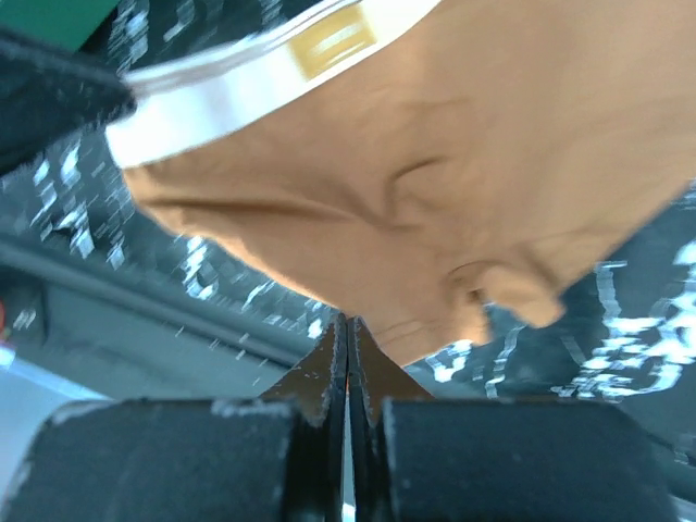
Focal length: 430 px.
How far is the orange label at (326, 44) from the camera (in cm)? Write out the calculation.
Actual size ≈ 4.6 cm
Edges: (297, 60), (366, 22)
Apparent size = √((366 − 297)² + (60 − 22)²) = 79 px
Depth = focal length × actual size ÷ apparent size = 430 × 4.6 ÷ 79 = 25.0 cm
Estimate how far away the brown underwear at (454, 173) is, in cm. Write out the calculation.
Actual size ≈ 19.9 cm
Edges: (387, 46), (534, 324)
Apparent size = √((534 − 387)² + (324 − 46)²) = 314 px
Depth = focal length × actual size ÷ apparent size = 430 × 19.9 ÷ 314 = 27.3 cm
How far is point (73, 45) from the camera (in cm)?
30.3
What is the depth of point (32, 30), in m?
0.269
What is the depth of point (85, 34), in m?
0.301
